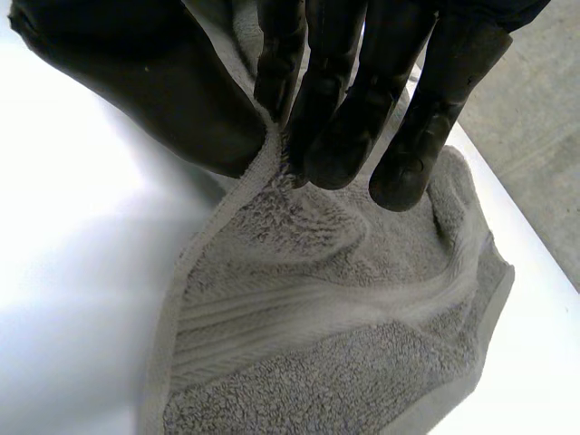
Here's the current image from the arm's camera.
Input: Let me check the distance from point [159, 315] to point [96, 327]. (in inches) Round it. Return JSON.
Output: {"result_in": 1}
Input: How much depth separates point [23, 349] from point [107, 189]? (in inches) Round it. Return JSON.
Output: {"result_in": 2}
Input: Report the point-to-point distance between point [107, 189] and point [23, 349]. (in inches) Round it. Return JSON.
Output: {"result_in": 3}
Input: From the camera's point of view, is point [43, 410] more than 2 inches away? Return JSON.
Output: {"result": true}
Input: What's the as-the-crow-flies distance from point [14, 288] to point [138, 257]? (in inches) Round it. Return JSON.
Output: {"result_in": 2}
